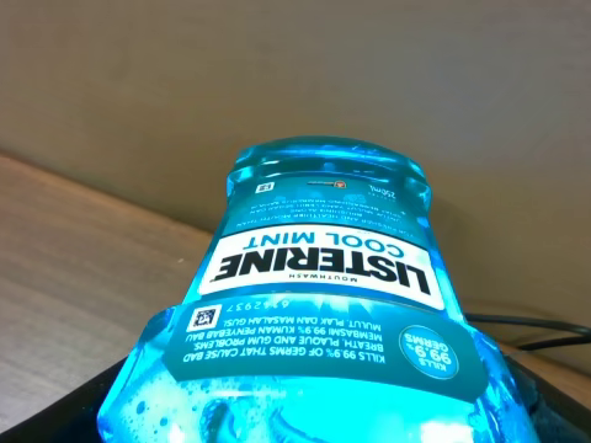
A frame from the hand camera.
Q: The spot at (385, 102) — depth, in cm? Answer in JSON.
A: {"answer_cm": 20.8}
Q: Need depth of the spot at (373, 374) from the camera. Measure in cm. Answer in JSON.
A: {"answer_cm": 6.0}
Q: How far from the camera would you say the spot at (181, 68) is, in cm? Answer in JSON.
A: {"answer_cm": 25.1}
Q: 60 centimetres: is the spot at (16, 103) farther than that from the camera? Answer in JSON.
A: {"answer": false}
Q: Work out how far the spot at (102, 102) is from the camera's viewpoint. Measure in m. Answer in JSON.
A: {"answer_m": 0.302}
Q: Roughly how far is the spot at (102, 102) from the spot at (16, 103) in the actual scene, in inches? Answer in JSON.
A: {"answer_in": 4.0}
